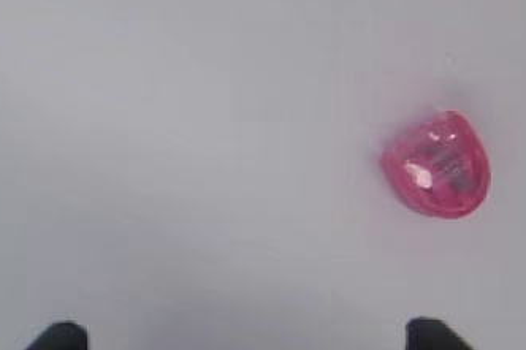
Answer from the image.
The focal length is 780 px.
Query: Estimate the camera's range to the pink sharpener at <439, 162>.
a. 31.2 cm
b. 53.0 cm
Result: a
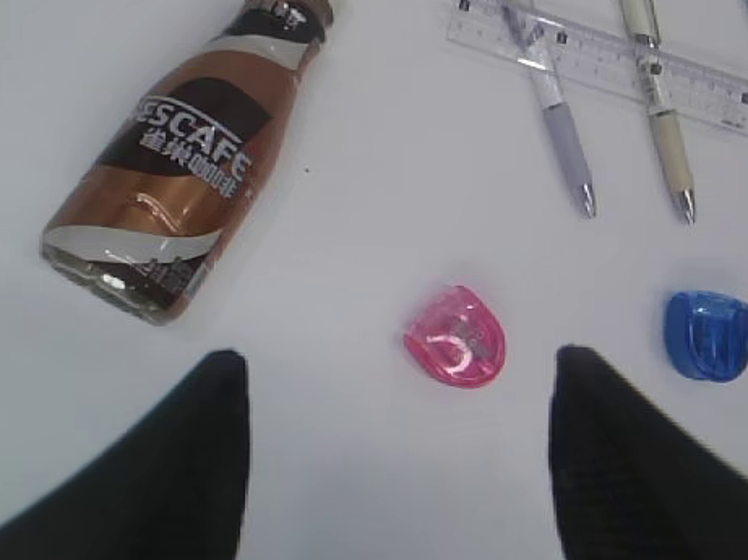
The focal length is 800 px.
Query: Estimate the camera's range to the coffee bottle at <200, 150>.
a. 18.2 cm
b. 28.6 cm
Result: b
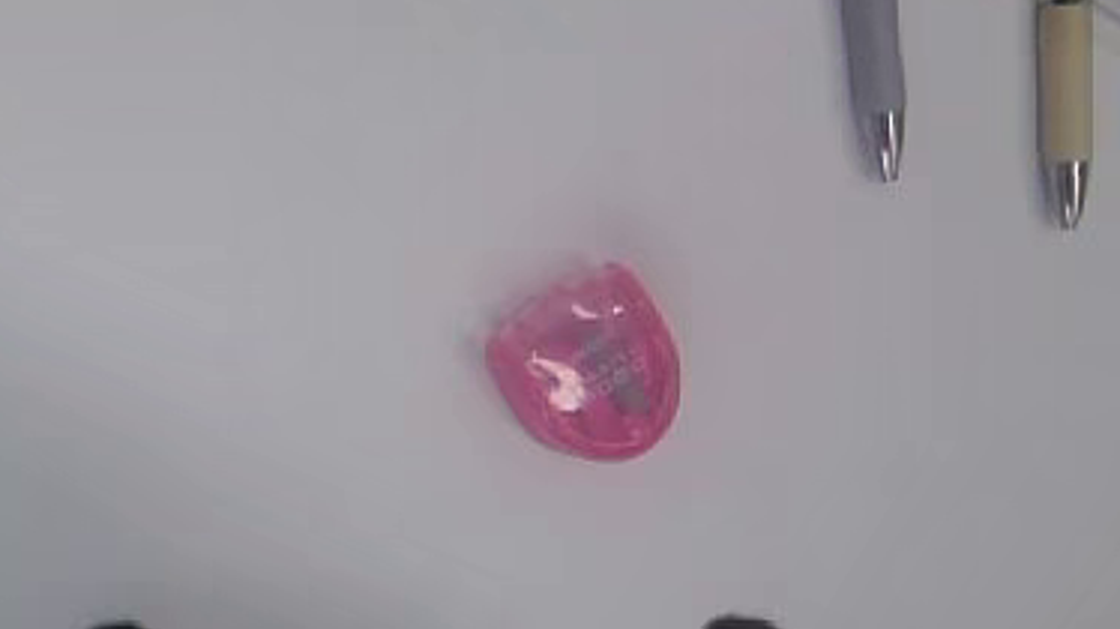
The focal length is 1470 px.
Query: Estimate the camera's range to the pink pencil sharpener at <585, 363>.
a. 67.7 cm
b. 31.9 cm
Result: b
